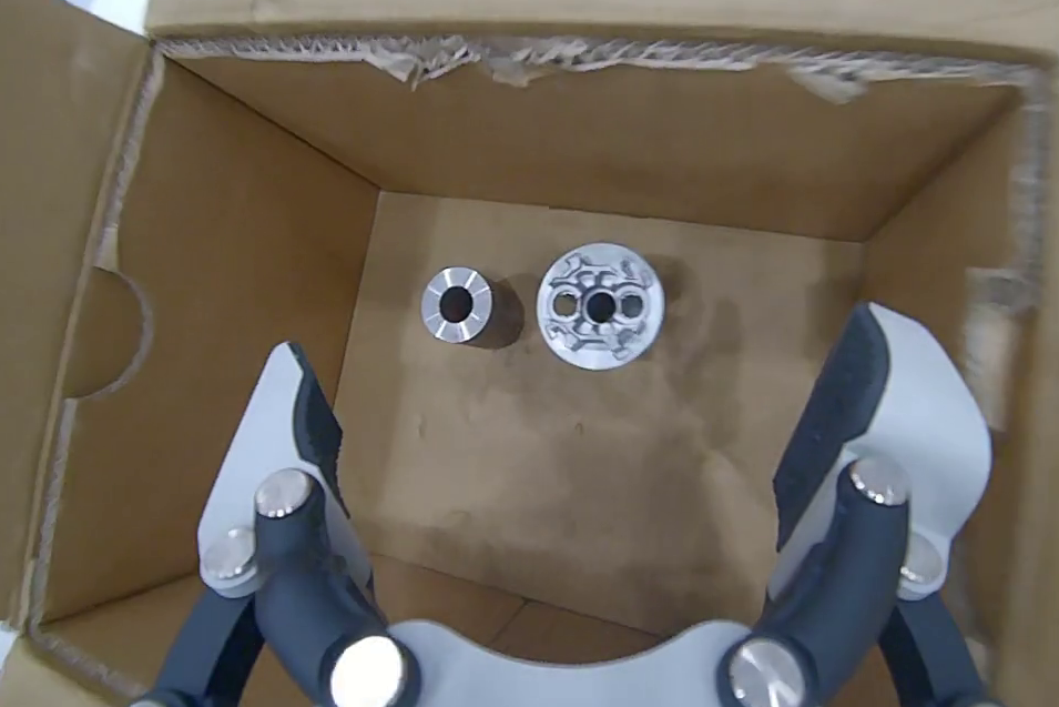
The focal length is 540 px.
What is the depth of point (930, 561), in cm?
7.6
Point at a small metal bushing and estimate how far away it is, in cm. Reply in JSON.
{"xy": [469, 307], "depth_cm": 27.9}
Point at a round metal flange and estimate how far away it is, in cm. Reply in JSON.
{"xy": [597, 300], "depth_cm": 24.7}
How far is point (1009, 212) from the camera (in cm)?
13.6
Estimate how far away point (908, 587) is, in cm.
7.6
